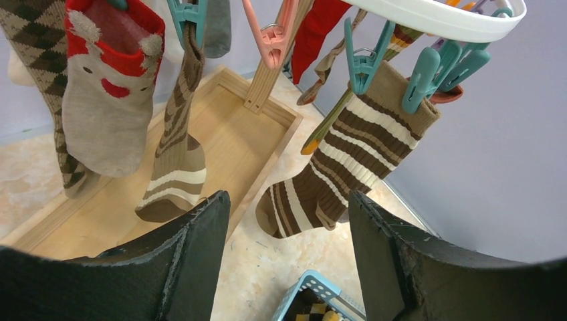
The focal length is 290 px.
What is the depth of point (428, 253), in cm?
7.2
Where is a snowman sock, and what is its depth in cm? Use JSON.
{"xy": [115, 37], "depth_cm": 19.2}
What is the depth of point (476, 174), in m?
0.657
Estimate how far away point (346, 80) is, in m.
0.793
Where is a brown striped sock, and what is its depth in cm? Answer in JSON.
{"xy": [374, 134], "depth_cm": 26.4}
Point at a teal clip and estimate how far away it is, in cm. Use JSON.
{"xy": [363, 63], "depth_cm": 21.3}
